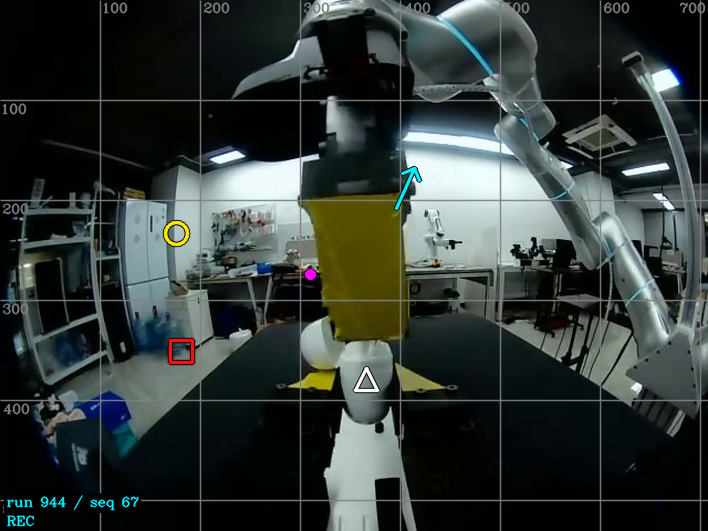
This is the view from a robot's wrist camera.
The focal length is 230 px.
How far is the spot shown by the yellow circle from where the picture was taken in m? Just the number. 2.50
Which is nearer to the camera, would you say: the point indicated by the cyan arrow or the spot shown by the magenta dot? spot shown by the magenta dot
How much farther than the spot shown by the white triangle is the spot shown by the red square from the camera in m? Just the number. 1.78
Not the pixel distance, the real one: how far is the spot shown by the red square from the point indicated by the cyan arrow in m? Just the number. 3.82
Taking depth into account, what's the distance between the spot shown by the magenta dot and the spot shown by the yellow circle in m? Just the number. 2.27
